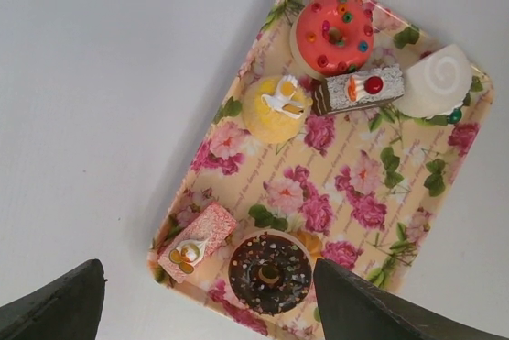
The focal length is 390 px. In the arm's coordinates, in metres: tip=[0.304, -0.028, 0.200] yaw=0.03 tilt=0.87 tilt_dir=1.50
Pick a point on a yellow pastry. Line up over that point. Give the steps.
Yellow pastry: pixel (277, 103)
Where the gripper would land: (187, 243)
Offset right in the picture ≈ 0.070 m
Offset up in the picture ≈ 0.107 m
Picture right, in the arm's axes = (cos(yaw), sin(yaw)) = (cos(0.03), sin(0.03)) = (1.000, 0.030)
Picture up, in the arm's axes = (-sin(yaw), cos(yaw)) = (-0.030, 1.000)
Move = offset right * picture right + offset up * picture up = 0.070 * (1.000, 0.030) + 0.107 * (-0.030, 1.000) = (0.067, 0.109) m
Goal = tip + move = (0.304, -0.028) + (0.067, 0.109) = (0.371, 0.081) m
Length of the move = sqrt(0.067^2 + 0.109^2) = 0.128 m
Lined up before moving (within 0.02 m)? 0.128 >= 0.02, so no
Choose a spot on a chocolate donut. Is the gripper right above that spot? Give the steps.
Chocolate donut: pixel (269, 269)
Where the gripper would land: (187, 243)
Offset right in the picture ≈ 0.064 m
Offset up in the picture ≈ -0.022 m
Picture right, in the arm's axes = (cos(yaw), sin(yaw)) = (cos(0.03), sin(0.03)) = (1.000, 0.030)
Picture up, in the arm's axes = (-sin(yaw), cos(yaw)) = (-0.030, 1.000)
Move = offset right * picture right + offset up * picture up = 0.064 * (1.000, 0.030) + (-0.022) * (-0.030, 1.000) = (0.065, -0.020) m
Goal = tip + move = (0.304, -0.028) + (0.065, -0.020) = (0.369, -0.048) m
Length of the move = sqrt(0.065^2 + (-0.020)^2) = 0.068 m
Lined up (within 0.02 m)? 0.068 >= 0.02, so no
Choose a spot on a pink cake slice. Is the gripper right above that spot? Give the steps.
Pink cake slice: pixel (212, 226)
Where the gripper would land: (187, 243)
Offset right in the picture ≈ 0.020 m
Offset up in the picture ≈ 0.012 m
Picture right, in the arm's axes = (cos(yaw), sin(yaw)) = (cos(0.03), sin(0.03)) = (1.000, 0.030)
Picture up, in the arm's axes = (-sin(yaw), cos(yaw)) = (-0.030, 1.000)
Move = offset right * picture right + offset up * picture up = 0.020 * (1.000, 0.030) + 0.012 * (-0.030, 1.000) = (0.020, 0.013) m
Goal = tip + move = (0.304, -0.028) + (0.020, 0.013) = (0.324, -0.015) m
Length of the move = sqrt(0.020^2 + 0.013^2) = 0.024 m
Lined up (within 0.02 m)? 0.024 >= 0.02, so no
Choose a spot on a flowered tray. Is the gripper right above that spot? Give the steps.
Flowered tray: pixel (344, 187)
Where the gripper would land: (187, 243)
Offset right in the picture ≈ 0.141 m
Offset up in the picture ≈ 0.045 m
Picture right, in the arm's axes = (cos(yaw), sin(yaw)) = (cos(0.03), sin(0.03)) = (1.000, 0.030)
Picture up, in the arm's axes = (-sin(yaw), cos(yaw)) = (-0.030, 1.000)
Move = offset right * picture right + offset up * picture up = 0.141 * (1.000, 0.030) + 0.045 * (-0.030, 1.000) = (0.140, 0.049) m
Goal = tip + move = (0.304, -0.028) + (0.140, 0.049) = (0.444, 0.021) m
Length of the move = sqrt(0.140^2 + 0.049^2) = 0.148 m
Lined up (within 0.02 m)? 0.148 >= 0.02, so no
